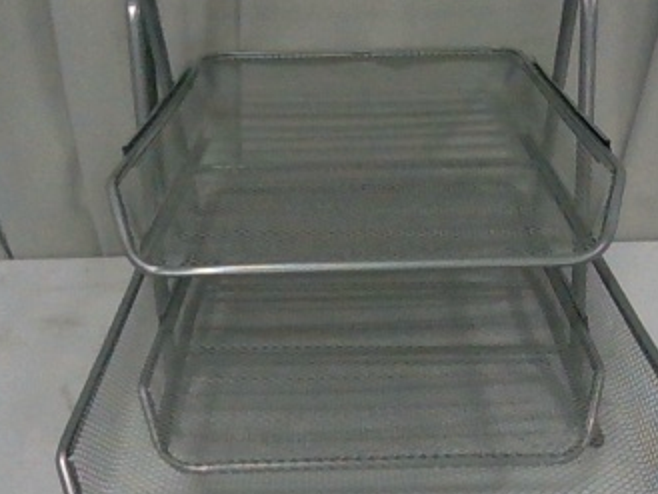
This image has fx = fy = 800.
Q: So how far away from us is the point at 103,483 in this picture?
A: 0.328 meters
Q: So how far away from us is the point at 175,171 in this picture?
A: 0.544 meters
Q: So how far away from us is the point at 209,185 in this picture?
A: 0.617 meters
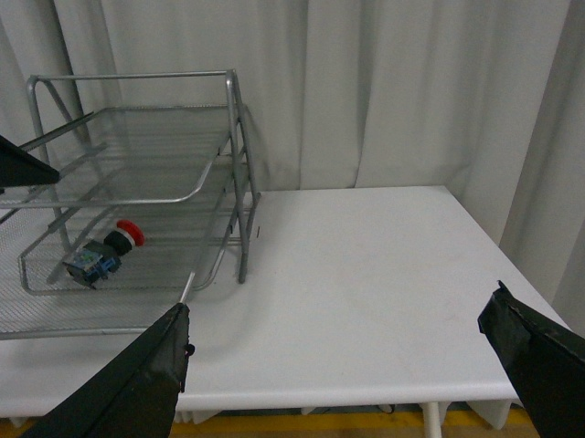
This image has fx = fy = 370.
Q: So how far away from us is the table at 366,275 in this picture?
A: 0.520 meters
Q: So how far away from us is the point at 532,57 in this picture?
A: 0.574 meters
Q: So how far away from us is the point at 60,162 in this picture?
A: 0.530 meters
